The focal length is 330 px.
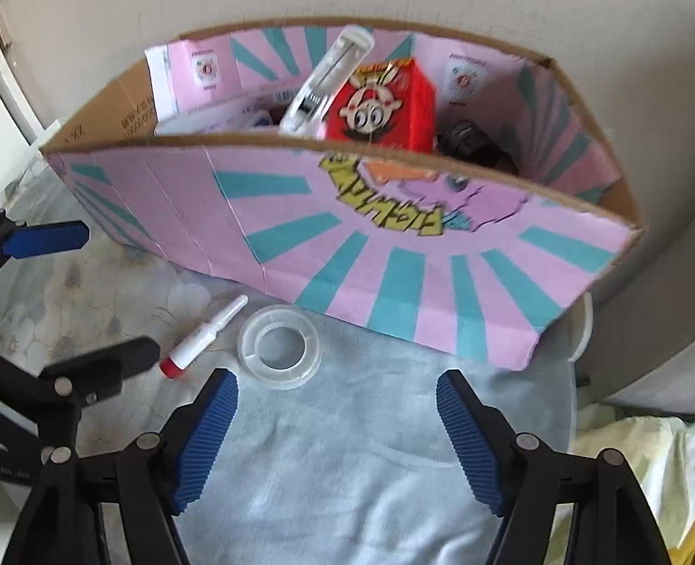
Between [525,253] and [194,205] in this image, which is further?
[194,205]

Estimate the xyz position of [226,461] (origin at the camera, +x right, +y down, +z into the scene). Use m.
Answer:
(-0.059, 0.088, 0.136)

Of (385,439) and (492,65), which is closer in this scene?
(385,439)

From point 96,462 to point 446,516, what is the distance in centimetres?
14.3

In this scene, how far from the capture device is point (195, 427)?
0.077 metres

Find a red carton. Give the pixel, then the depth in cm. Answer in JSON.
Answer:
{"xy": [381, 107], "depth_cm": 13.9}

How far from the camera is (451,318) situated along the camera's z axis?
14.8 cm

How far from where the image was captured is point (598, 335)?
0.343 metres

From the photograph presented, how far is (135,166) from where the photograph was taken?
117 mm

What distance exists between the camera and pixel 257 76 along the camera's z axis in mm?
232

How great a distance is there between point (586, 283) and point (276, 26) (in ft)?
0.853

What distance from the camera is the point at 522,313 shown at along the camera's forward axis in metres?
0.128

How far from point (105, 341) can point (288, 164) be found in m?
0.174

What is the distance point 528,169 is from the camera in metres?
0.196

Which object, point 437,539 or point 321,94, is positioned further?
point 321,94

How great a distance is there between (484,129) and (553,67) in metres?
0.081

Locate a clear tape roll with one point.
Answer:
(280, 346)

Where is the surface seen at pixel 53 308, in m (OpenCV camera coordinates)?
(-0.233, 0.020, 0.183)

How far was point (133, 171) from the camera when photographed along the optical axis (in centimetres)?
12.0

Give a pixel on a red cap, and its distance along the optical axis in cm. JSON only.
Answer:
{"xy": [170, 368], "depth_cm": 15.3}
